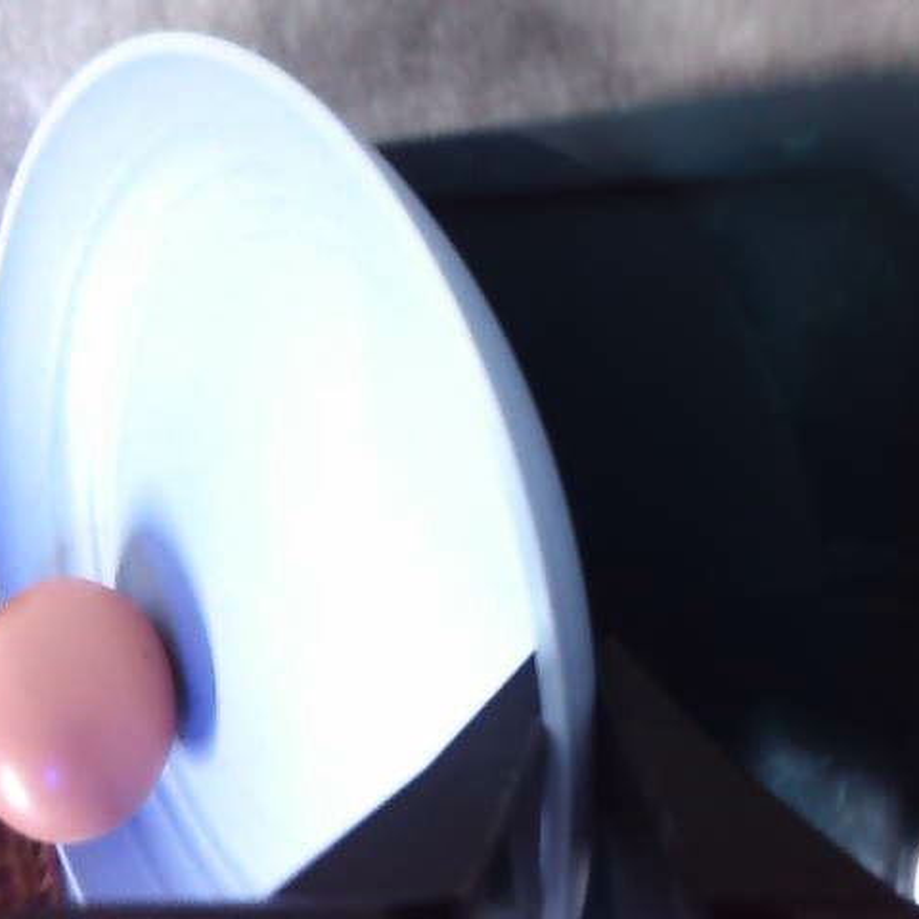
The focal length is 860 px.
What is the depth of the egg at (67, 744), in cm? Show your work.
True size ≈ 5.7 cm
Opposite edges: (67, 579), (67, 841)
Size in pixels = 841 - 579 = 262 px
Distance = focal length × true size / size in pixels = 860 × 5.7 / 262 = 18.7 cm
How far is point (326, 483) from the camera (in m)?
0.161
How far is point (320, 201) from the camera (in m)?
0.142
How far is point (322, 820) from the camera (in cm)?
17.5
